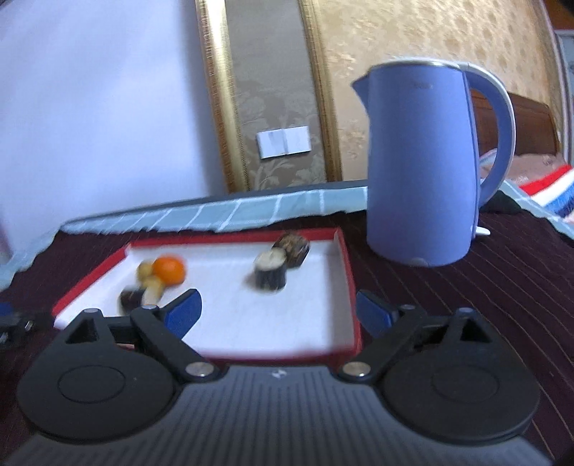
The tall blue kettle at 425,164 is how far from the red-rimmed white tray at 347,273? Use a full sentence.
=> In the real scene, the red-rimmed white tray at 347,273 and the tall blue kettle at 425,164 are separated by 13.9 centimetres, point to point.
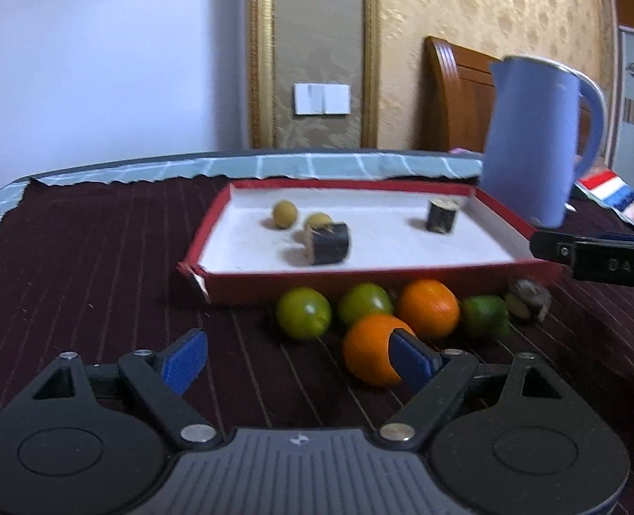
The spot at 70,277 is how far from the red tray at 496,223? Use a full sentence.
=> In the real scene, the red tray at 496,223 and the spot at 70,277 are separated by 46.6 centimetres, point to point.
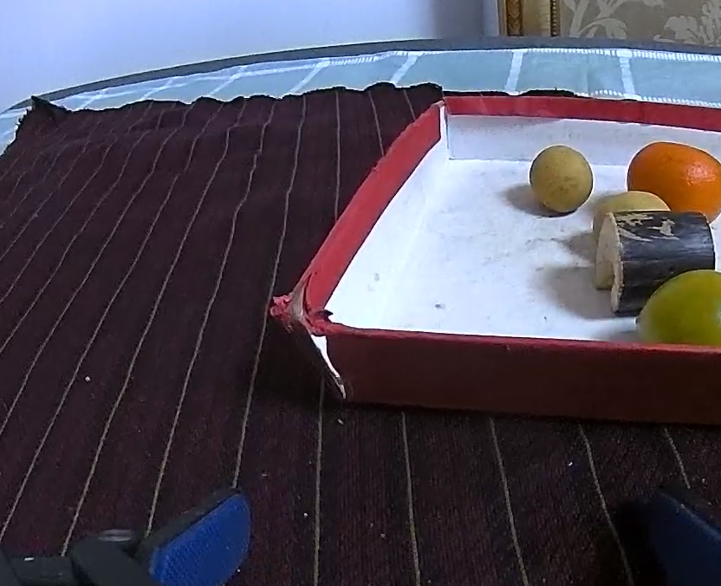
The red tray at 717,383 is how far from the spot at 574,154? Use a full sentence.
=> In the real scene, the spot at 574,154 and the red tray at 717,383 are separated by 14.5 centimetres, point to point.
